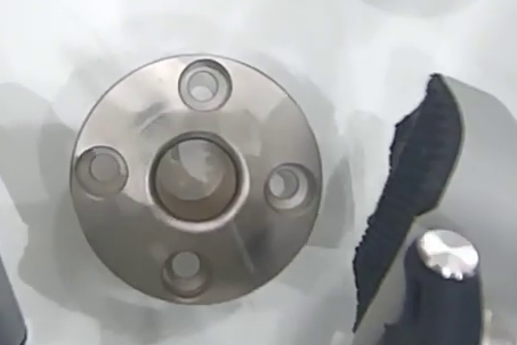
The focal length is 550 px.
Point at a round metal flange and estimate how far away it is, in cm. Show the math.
Pixel: (199, 179)
Edge pixels: (71, 179), (321, 179)
Span in pixels = 321 − 71 = 250 px
Physical span ≈ 5.2 cm
Distance = focal length × physical span / span in pixels = 550 × 5.2 / 250 = 11.4 cm
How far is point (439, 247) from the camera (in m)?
0.077
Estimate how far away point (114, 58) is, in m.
0.140
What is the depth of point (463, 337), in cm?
6.9
